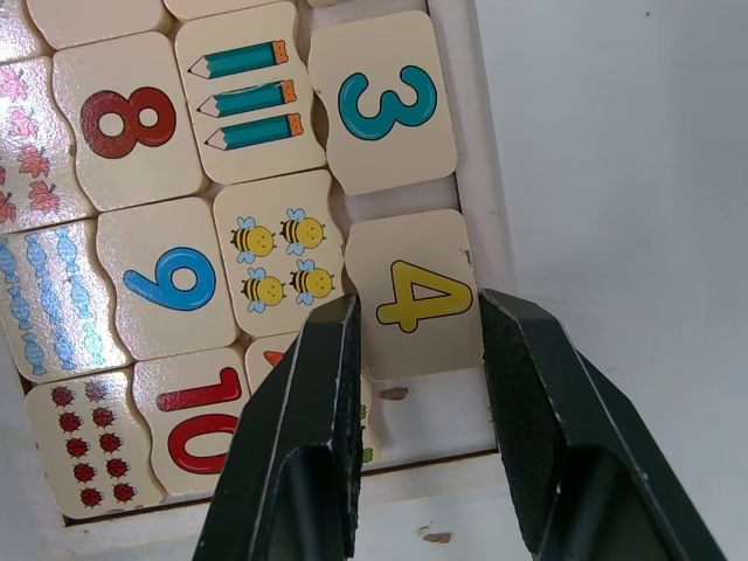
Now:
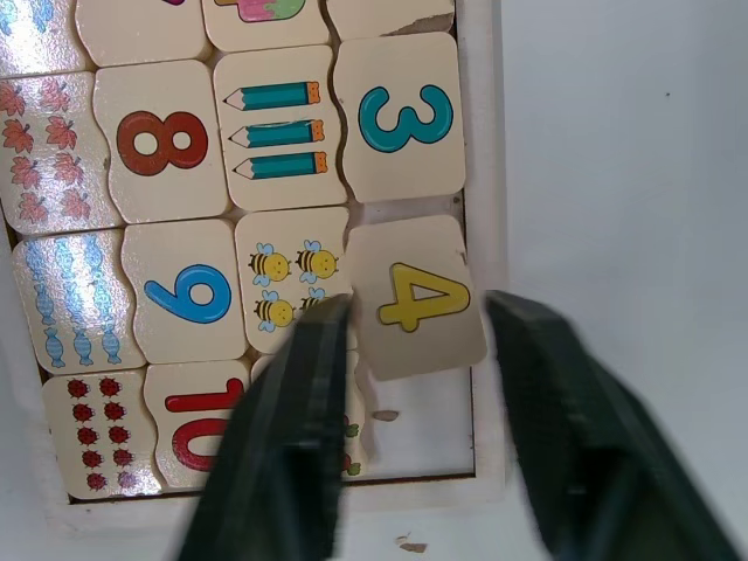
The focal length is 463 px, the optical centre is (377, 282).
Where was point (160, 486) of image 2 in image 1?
[160, 496]
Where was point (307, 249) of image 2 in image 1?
[291, 218]
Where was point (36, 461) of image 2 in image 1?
[26, 482]
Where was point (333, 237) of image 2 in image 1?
[317, 203]
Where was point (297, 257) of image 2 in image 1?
[281, 228]
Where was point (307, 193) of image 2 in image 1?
[285, 159]
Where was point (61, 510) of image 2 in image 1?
[56, 533]
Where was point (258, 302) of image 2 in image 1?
[245, 281]
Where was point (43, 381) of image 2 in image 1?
[26, 392]
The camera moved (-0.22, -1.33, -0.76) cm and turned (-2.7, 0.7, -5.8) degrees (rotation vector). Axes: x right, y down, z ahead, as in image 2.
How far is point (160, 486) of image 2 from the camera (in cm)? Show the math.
Match in image 1: (160, 496)
Lens distortion: small
With the camera's turn undone = (160, 496) rotated by (2.7, -0.7, 5.8) degrees = (138, 449)
Parallax in y = 449 - 486 = -37 px
Pixels from centre = 449 - 282 = 167 px
Depth = (focal length · move down - pixels from centre · move ahead) / parallax = (463 · (-1.33) - 167 · (-0.76)) / (-37) = (-615.79 - (-126.92)) / (-37) = -488.87 / (-37) = 13.2 cm
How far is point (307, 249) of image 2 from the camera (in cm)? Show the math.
Match in image 1: (291, 218)
Lens distortion: small
With the camera's turn undone = (291, 218) rotated by (2.7, -0.7, 5.8) degrees = (293, 187)
Parallax in y = 187 - 249 = -62 px
Pixels from centre = 187 - 282 = -95 px
Depth = (focal length · move down - pixels from centre · move ahead) / parallax = (463 · (-1.33) - (-95) · (-0.76)) / (-62) = (-615.79 - 72.2) / (-62) = -687.99 / (-62) = 11.1 cm
